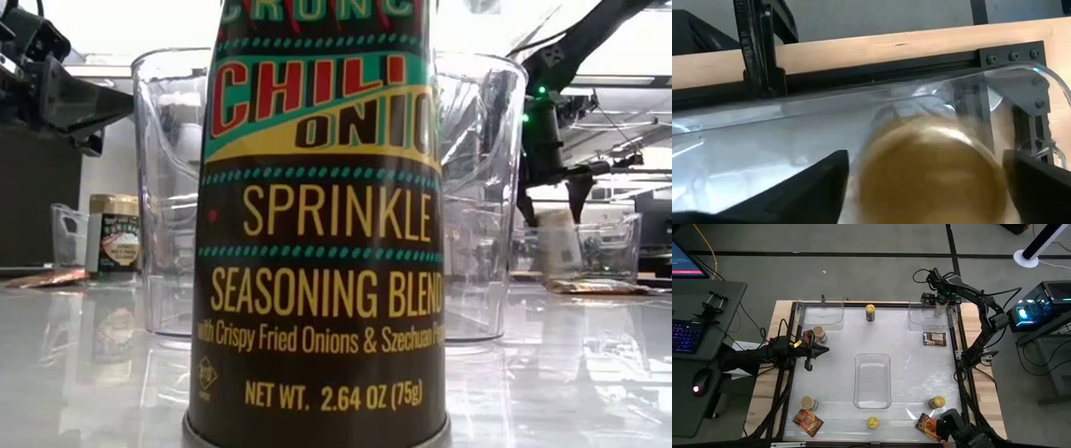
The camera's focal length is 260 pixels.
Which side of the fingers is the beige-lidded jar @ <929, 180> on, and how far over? right: 0.1 cm
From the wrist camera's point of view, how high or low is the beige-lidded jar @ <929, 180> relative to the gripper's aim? down: 0.8 cm
